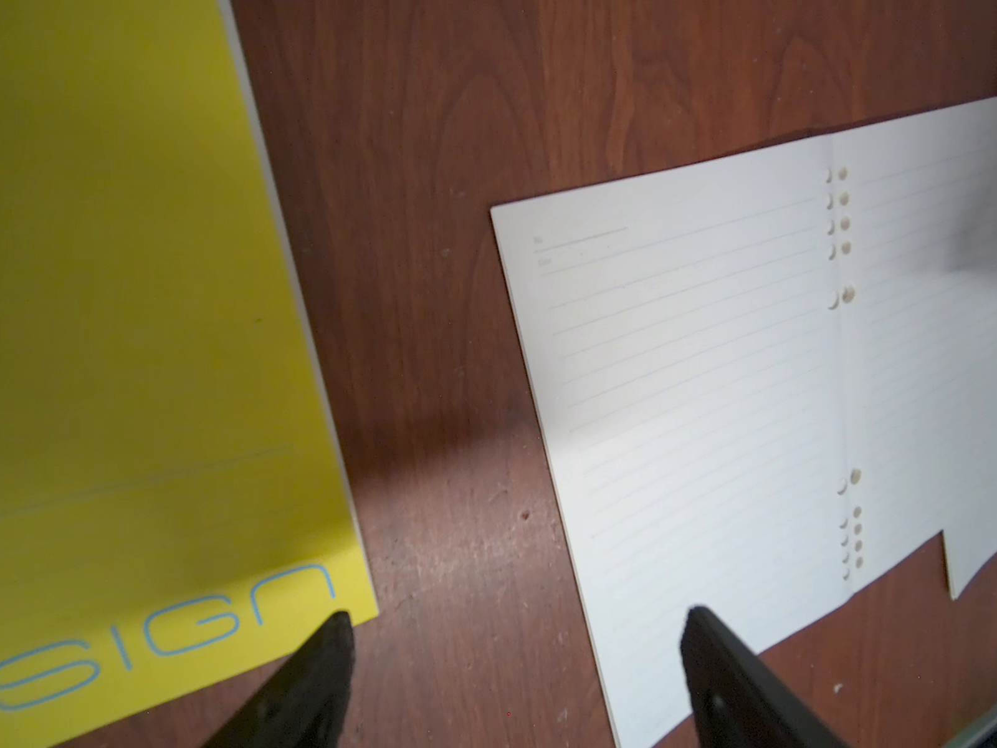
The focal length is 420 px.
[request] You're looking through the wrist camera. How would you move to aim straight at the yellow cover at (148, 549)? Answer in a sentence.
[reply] Aiming the tool tip at the yellow cover at (148, 549) without moving forward requires 0.096 metres left and 0.004 metres up.
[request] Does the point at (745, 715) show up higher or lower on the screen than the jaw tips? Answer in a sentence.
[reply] The point at (745, 715) is lower in the photo.
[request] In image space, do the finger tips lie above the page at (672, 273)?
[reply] No.
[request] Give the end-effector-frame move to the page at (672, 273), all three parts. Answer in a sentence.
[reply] The end effector reaches the page at (672, 273) with its fingertips after moving 0.054 metres right, 0.051 metres up and 0.091 metres forward.
